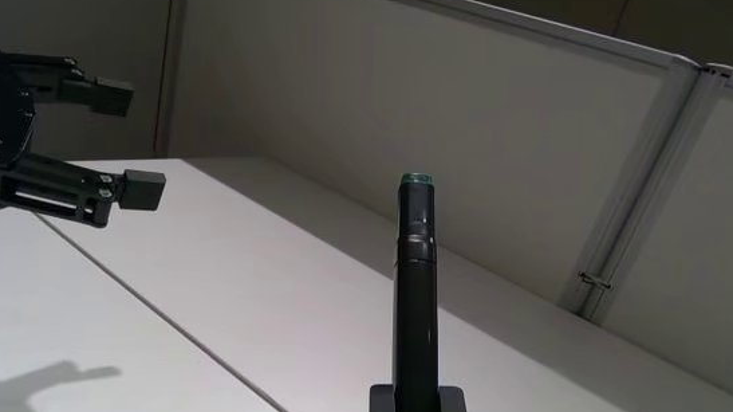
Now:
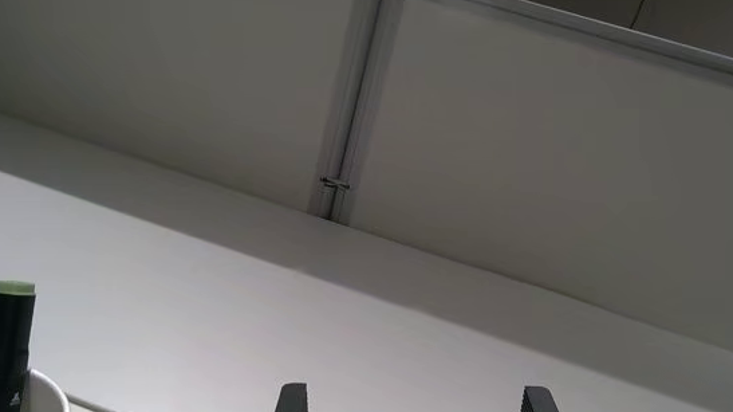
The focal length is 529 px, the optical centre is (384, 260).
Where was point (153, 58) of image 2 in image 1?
[434, 137]
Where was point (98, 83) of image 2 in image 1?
[379, 154]
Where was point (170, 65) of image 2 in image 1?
[449, 144]
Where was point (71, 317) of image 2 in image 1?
[358, 383]
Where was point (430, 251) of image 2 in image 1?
[694, 374]
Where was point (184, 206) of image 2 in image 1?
[442, 280]
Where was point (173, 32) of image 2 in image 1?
[459, 116]
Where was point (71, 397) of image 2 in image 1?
out of view
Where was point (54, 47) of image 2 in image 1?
[350, 120]
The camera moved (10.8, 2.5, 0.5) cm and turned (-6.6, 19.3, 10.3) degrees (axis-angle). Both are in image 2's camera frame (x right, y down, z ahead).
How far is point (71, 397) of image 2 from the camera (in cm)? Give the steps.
Match in image 1: out of view, so can't triangulate
Estimated depth ≈ 38.8 cm
